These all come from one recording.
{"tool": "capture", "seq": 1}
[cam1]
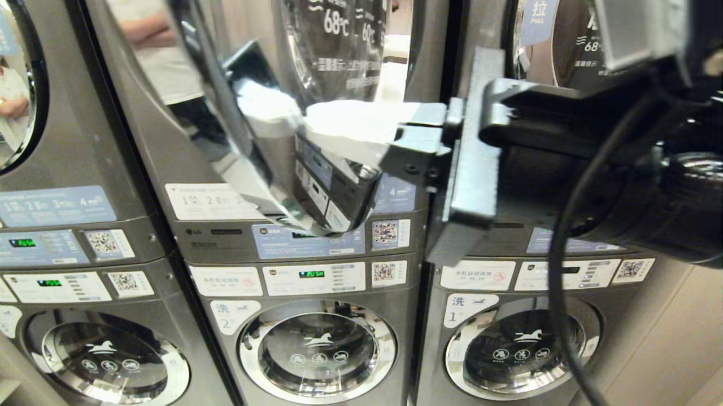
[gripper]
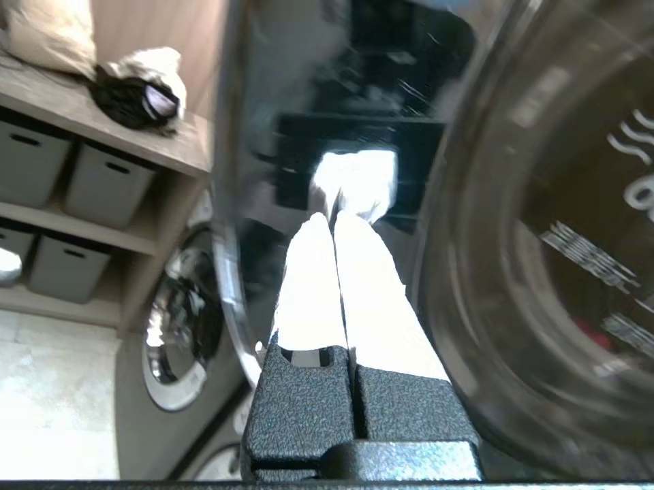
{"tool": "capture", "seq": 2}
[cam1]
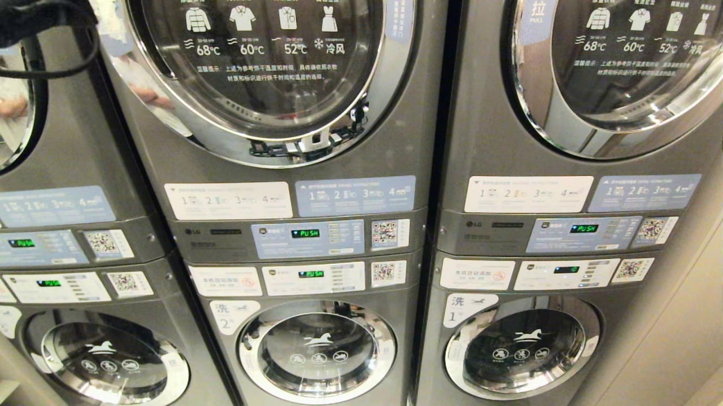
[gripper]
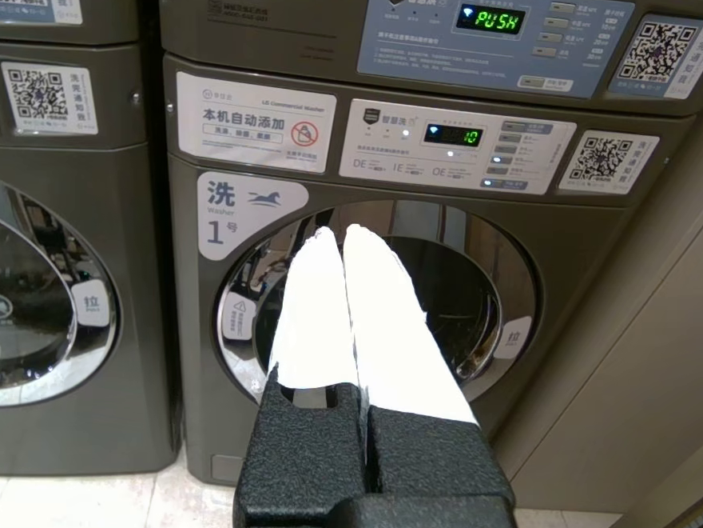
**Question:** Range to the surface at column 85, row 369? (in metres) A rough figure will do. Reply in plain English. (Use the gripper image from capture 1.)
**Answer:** Around 1.6m.

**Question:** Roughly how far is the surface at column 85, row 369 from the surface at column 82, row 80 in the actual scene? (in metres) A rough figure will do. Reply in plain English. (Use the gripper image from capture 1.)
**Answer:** About 1.0m apart.

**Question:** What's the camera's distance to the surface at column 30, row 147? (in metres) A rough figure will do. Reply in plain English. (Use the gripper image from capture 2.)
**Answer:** 0.6m from the camera.

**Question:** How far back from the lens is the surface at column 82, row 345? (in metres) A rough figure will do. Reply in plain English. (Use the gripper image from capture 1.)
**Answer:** It's 1.7m away.

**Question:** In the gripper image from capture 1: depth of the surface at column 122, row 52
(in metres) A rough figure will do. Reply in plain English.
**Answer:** The surface at column 122, row 52 sits about 1.4m away.

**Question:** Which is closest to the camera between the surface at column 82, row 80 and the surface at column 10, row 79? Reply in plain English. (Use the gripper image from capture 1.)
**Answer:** The surface at column 10, row 79 is the nearer one.

